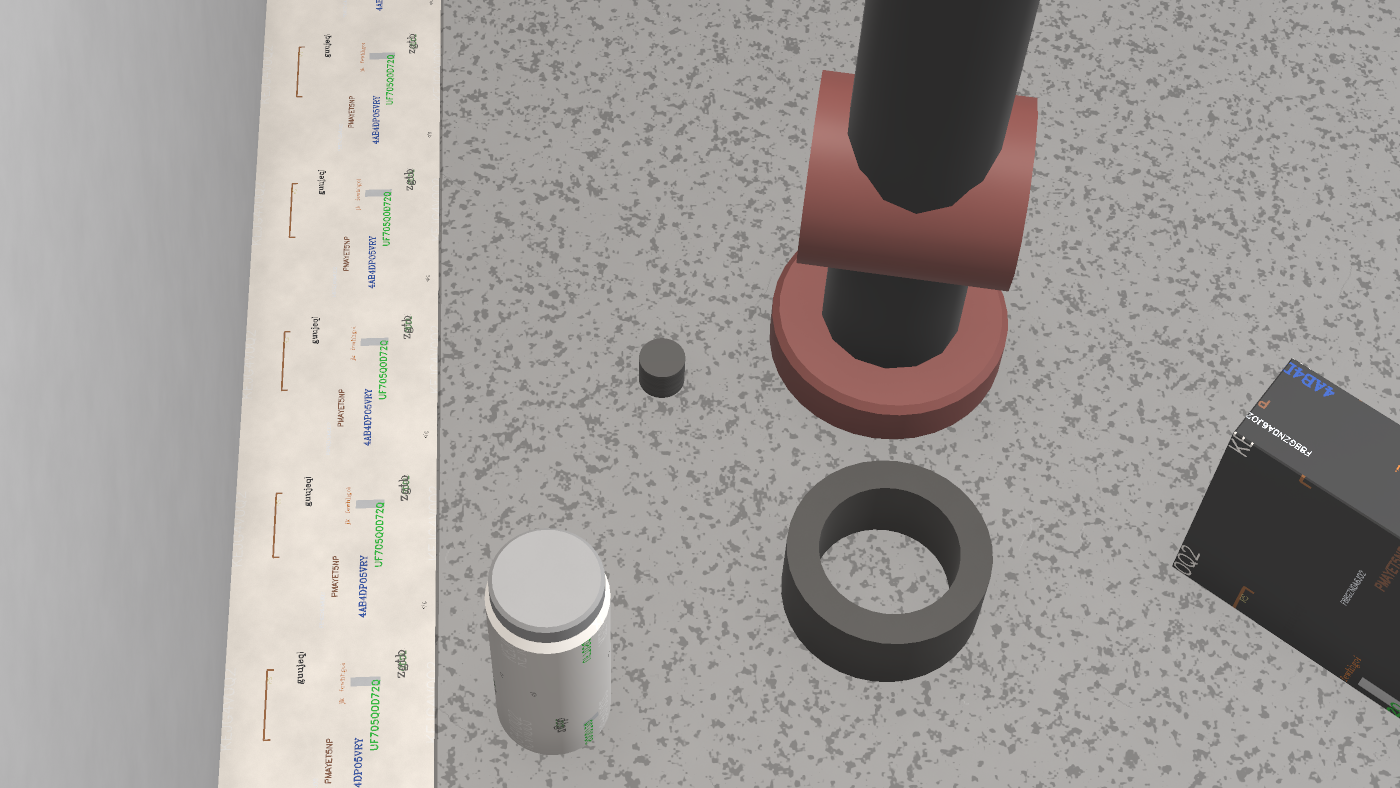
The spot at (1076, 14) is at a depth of 1.46m.
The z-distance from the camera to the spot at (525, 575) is 1.07m.
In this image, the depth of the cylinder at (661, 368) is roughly 1.28m.
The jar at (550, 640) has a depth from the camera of 1.06m.
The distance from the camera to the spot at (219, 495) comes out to 2.22m.
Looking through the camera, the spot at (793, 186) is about 1.38m away.
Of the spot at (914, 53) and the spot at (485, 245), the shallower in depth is the spot at (914, 53).
